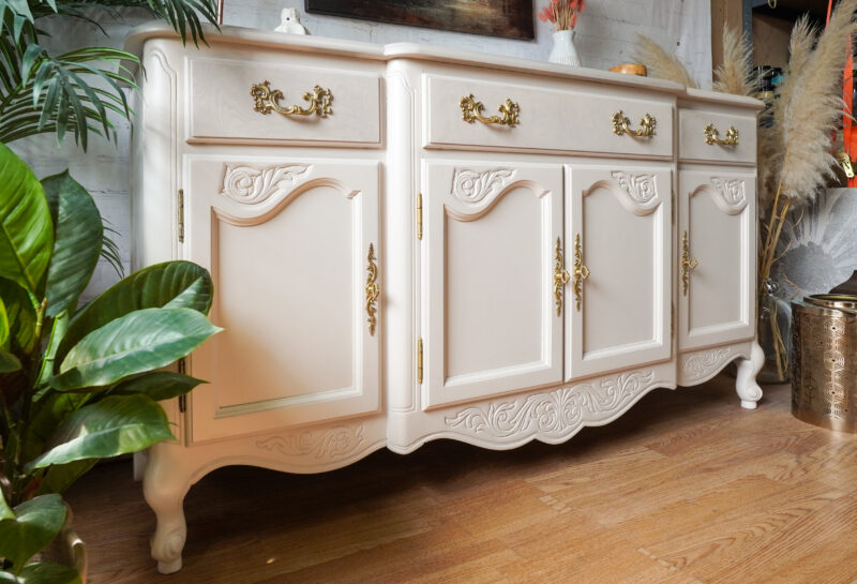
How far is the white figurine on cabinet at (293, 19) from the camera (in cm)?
136.1
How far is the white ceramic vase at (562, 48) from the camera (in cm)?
188.1
